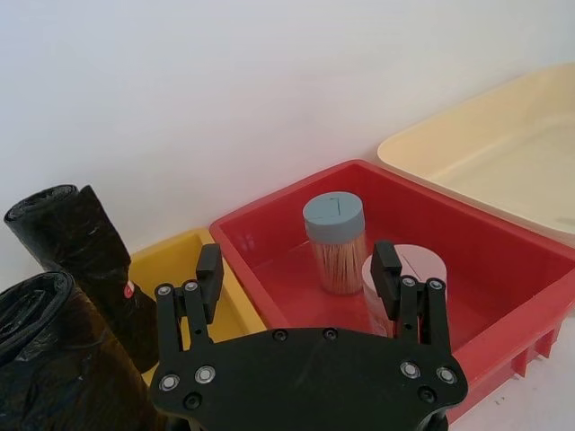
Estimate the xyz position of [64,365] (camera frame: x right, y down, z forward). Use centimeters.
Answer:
(-8.3, 5.7, 13.0)

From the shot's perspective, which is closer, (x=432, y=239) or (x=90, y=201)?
(x=90, y=201)

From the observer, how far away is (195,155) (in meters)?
0.34

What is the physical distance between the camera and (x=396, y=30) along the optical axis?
37.2 centimetres

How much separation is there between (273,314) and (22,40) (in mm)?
263

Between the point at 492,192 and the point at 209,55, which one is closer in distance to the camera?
the point at 209,55

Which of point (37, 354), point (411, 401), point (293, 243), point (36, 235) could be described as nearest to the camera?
point (411, 401)

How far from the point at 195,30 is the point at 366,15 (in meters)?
0.17

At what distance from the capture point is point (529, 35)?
0.46 m

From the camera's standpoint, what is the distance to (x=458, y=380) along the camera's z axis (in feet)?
0.34

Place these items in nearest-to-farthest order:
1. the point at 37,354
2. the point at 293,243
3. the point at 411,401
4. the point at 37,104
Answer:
the point at 411,401 < the point at 37,354 < the point at 37,104 < the point at 293,243

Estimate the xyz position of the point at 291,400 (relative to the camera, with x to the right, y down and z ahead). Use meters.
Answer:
(0.001, 0.053, 0.097)

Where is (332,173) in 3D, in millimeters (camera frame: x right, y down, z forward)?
(46, -39, 375)

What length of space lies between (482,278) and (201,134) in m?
0.27

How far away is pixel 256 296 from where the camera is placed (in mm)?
239

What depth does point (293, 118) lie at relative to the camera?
357 millimetres

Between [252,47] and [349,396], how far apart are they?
29.7 cm

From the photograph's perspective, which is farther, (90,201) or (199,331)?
(90,201)

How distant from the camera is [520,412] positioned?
20.3 centimetres

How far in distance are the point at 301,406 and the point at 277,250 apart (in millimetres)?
285

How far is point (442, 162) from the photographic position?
1.439 ft

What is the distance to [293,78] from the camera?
1.119 ft

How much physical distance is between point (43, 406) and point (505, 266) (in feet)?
0.90
